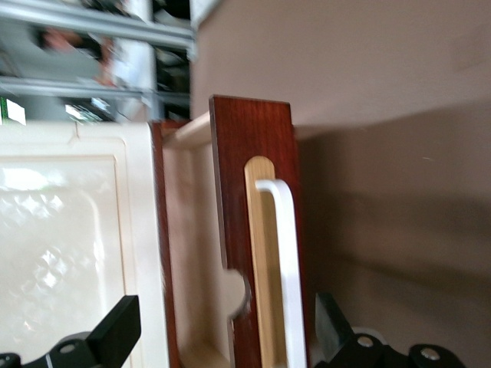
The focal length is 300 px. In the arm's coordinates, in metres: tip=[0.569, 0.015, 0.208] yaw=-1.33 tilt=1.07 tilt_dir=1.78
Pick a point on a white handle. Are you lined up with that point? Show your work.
White handle: at (277, 187)
Where the gripper would land if it went straight down: (440, 229)
Error right in the image ≈ -0.035 m
Error up in the image ≈ 0.045 m
Image right, in the arm's axes = (cos(yaw), sin(yaw)) = (cos(-1.33), sin(-1.33)) = (0.238, -0.971)
Image up, in the arm's axes = (-sin(yaw), cos(yaw)) = (0.971, 0.238)
Move = error right · image right + error up · image up = -0.035 · (0.238, -0.971) + 0.045 · (0.971, 0.238) = (0.035, 0.045) m
Target = tip + move = (0.569, 0.015) + (0.035, 0.045) = (0.604, 0.060) m
Distance to move = √(0.035² + 0.045²) = 0.057 m
Lined up (within 0.02 m)? 0.057 ≥ 0.02, so no
